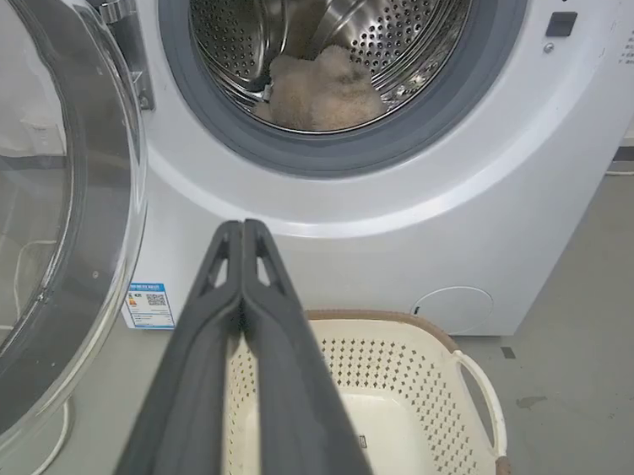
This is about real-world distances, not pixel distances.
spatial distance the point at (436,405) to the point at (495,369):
17.4cm.
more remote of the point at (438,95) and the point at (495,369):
The point at (495,369).
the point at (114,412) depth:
57.9cm.
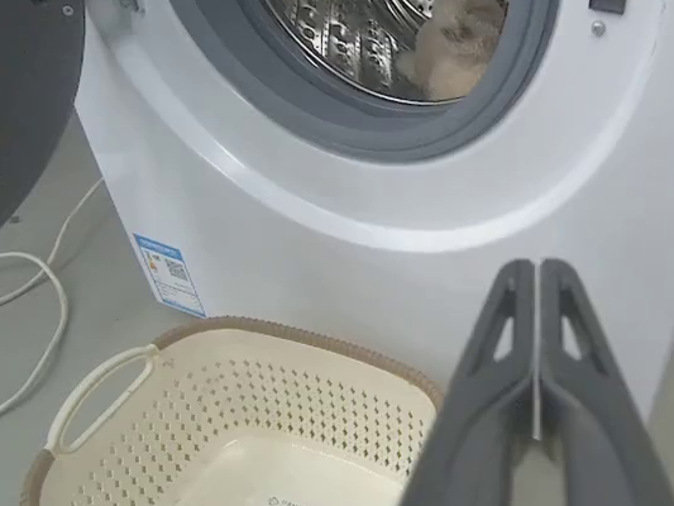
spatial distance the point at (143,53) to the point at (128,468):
37.4cm.
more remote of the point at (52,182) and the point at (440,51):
The point at (52,182).
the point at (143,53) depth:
61.9cm.
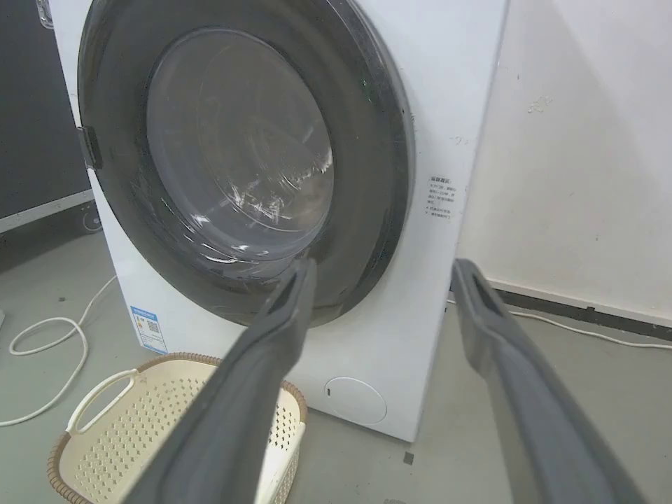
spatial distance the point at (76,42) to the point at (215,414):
64.0cm.
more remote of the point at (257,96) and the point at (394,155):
The point at (257,96).
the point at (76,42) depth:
49.9cm.
